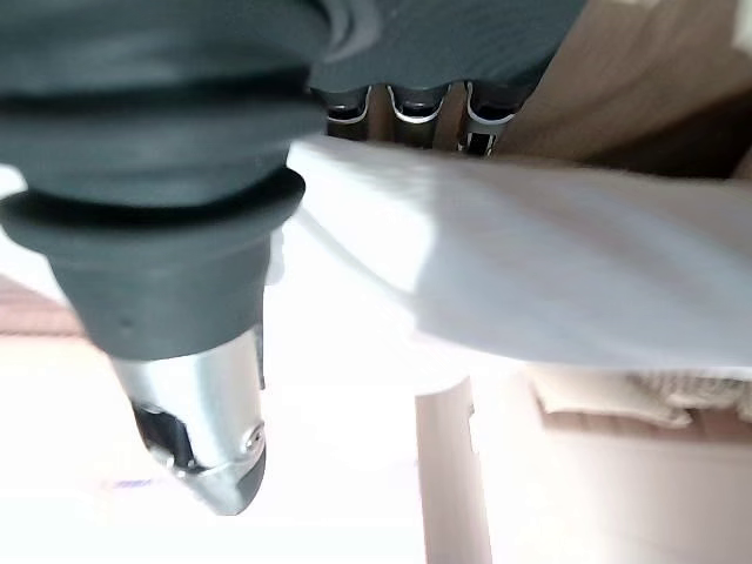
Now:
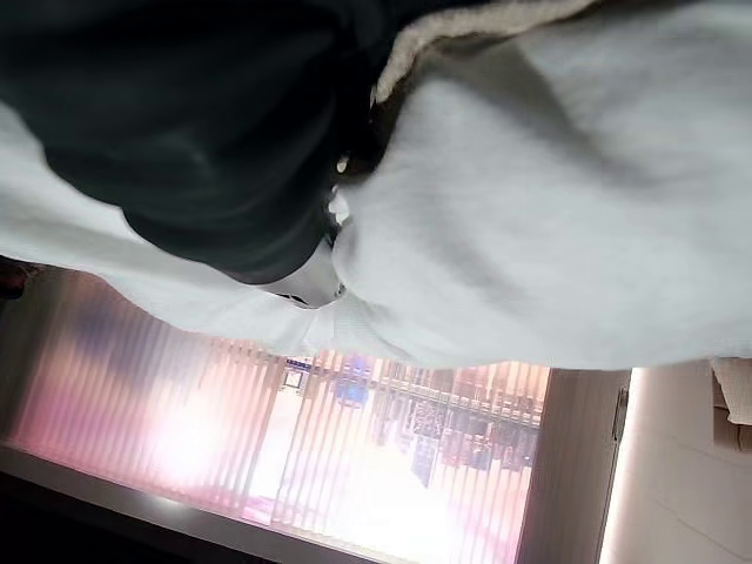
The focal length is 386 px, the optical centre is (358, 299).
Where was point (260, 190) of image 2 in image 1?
out of view
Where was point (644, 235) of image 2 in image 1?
out of view
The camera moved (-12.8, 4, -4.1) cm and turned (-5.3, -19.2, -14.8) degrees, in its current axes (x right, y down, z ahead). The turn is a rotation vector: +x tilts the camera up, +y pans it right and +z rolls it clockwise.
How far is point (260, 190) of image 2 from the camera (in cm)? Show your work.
Same point in image 1: out of view, so can't triangulate
Depth by eye ≈ 7.4 cm
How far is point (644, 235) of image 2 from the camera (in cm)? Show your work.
Same point in image 1: out of view, so can't triangulate
Depth by eye ≈ 7.0 cm
